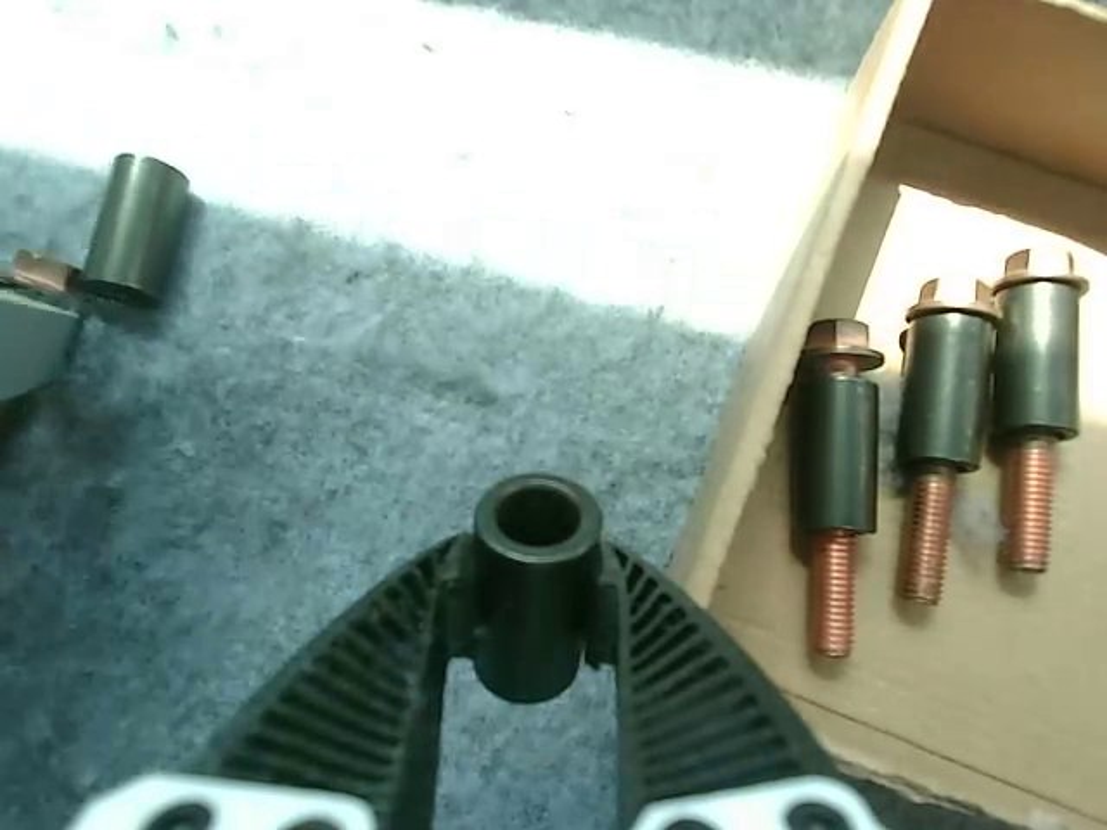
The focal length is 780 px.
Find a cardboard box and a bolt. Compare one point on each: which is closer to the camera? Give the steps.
Cardboard box: at (971, 159), depth ≈ 20.5 cm
Bolt: at (1040, 289), depth ≈ 17.9 cm
Compare the depths: 17.9 < 20.5
Answer: bolt
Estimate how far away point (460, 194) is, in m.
0.205
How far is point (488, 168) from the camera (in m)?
0.207
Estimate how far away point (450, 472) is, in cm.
19.0
